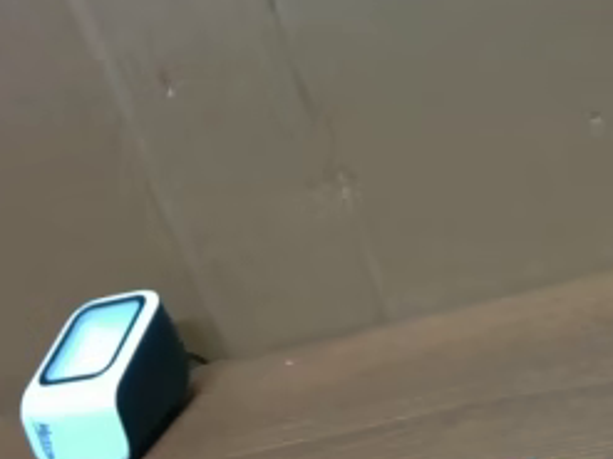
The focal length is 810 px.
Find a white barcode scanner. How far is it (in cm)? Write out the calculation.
Location: (110, 385)
Edges: (37, 455), (170, 322)
Size in pixels = √((170 − 37)² + (455 − 322)²) = 188 px
Real size ≈ 13.6 cm
Distance = focal length × real size / size in pixels = 810 × 13.6 / 188 = 58.6 cm
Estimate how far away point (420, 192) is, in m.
0.61
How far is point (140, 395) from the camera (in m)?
0.58
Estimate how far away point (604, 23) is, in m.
0.53
